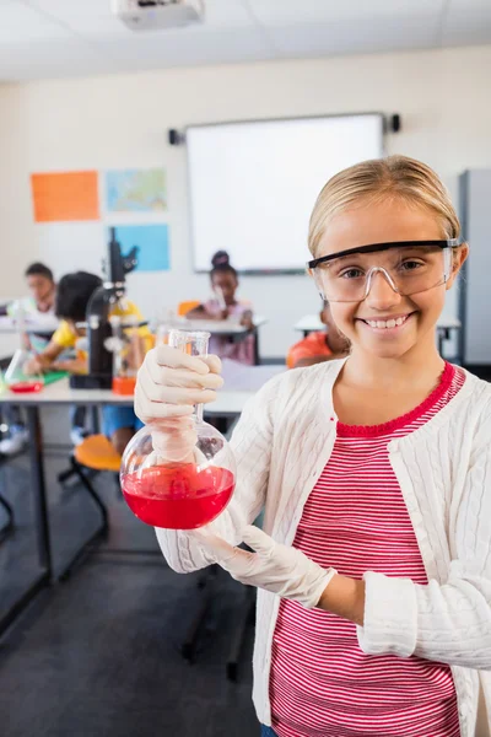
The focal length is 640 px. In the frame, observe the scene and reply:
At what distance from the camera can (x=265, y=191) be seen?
20.5ft

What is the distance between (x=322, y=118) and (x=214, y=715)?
5.33 metres

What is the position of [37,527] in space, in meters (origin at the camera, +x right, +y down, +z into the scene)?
(-0.88, 0.68, 2.74)

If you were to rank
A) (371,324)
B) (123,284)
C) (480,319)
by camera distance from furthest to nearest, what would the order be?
(480,319), (123,284), (371,324)

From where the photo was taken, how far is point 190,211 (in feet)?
21.0

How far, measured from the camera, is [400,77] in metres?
5.90

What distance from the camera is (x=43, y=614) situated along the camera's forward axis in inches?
98.3

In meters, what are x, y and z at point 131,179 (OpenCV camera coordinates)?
(-1.14, -1.89, 6.46)

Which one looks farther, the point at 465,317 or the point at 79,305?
the point at 465,317

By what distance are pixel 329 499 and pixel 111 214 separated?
20.1 ft

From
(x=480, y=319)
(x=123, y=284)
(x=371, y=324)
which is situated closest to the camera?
(x=371, y=324)

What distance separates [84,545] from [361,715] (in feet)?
7.70

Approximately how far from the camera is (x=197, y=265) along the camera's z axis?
6.52 metres

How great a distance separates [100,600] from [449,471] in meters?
2.12

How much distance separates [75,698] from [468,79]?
19.2 ft

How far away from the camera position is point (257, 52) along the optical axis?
5.74 meters

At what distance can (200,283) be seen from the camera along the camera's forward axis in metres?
6.59

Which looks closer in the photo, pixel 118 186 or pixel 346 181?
pixel 346 181

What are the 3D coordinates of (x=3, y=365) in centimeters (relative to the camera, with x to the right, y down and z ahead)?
(-119, -2, 317)

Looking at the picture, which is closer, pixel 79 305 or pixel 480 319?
pixel 79 305

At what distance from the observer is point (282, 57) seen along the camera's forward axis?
19.5 ft

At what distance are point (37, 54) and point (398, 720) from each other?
6.08 metres

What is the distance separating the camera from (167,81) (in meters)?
6.27
